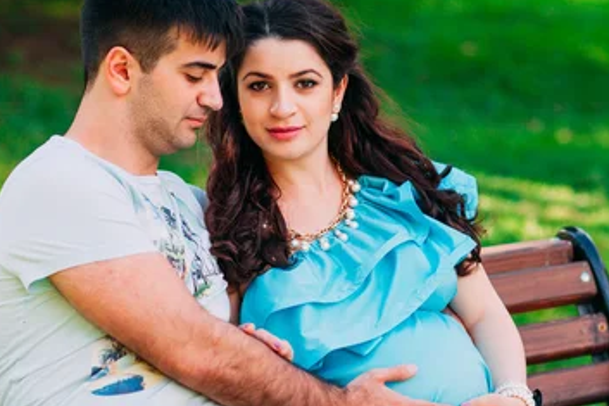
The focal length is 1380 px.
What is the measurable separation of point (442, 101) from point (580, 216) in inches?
141

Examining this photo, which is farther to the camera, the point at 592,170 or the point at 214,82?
the point at 592,170

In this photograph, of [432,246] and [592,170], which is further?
[592,170]

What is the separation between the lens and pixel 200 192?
3.75 metres

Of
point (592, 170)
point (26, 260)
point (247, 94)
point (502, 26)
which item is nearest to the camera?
point (26, 260)

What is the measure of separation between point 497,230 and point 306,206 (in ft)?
13.7

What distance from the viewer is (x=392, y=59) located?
42.0ft

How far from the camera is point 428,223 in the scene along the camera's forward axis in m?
3.72

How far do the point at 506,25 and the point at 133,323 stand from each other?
11.5 meters

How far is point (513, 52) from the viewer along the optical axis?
43.0 feet

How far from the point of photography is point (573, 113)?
11.7m

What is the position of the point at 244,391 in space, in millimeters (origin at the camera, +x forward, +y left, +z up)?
(3176, 139, -432)

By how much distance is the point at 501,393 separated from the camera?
3.57 meters

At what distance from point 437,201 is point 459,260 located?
8.4 inches

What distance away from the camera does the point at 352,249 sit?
364 centimetres

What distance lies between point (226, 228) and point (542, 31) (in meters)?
10.6

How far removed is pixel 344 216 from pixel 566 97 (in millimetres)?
8674

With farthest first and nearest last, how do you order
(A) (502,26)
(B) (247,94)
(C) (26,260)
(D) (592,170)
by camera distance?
1. (A) (502,26)
2. (D) (592,170)
3. (B) (247,94)
4. (C) (26,260)

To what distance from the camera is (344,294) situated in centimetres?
352

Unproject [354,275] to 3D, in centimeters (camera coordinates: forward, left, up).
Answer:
(358, -13, -19)

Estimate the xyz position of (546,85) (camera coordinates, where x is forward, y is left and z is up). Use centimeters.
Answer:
(1232, -216, 105)

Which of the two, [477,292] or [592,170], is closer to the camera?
[477,292]

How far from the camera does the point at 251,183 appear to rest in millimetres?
3720
